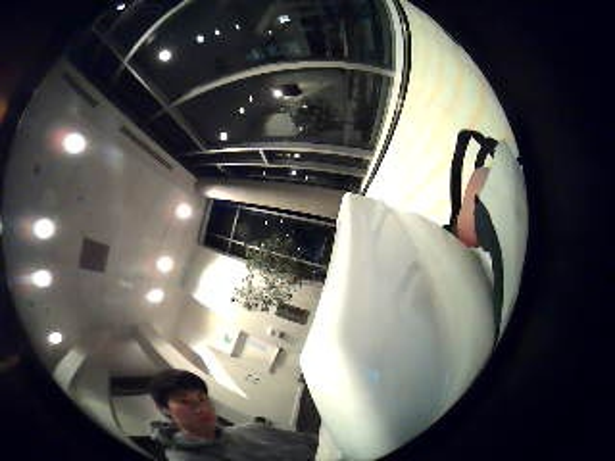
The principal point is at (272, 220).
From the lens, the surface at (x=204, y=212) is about four hundred eight centimetres away.
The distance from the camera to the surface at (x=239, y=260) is three hundred forty-four centimetres.
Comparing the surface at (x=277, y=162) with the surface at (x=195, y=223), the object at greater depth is the surface at (x=195, y=223).
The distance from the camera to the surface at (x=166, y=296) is three hundred ten centimetres.
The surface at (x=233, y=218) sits four hundred five centimetres from the camera.
